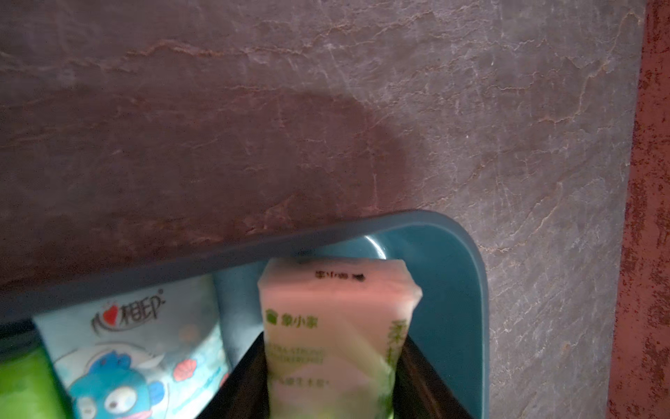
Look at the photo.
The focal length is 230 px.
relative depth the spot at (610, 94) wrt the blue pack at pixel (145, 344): 19.2 cm
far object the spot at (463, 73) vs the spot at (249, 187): the spot at (463, 73)
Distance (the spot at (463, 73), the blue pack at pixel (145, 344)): 24.6 cm
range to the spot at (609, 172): 30.0 cm
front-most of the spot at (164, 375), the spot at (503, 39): the spot at (164, 375)
